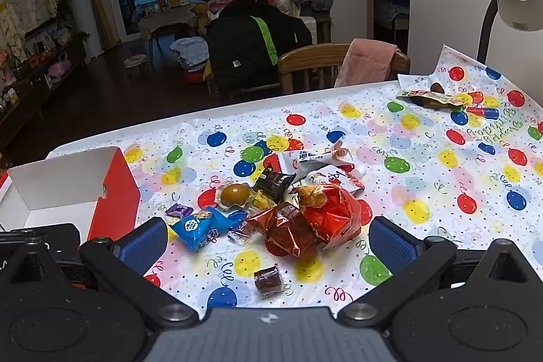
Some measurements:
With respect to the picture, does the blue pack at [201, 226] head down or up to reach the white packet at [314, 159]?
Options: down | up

up

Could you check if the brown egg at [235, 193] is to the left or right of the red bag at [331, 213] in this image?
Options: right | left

left

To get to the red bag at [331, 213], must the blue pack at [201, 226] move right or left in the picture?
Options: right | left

right

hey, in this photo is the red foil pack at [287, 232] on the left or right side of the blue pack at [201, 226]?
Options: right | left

right

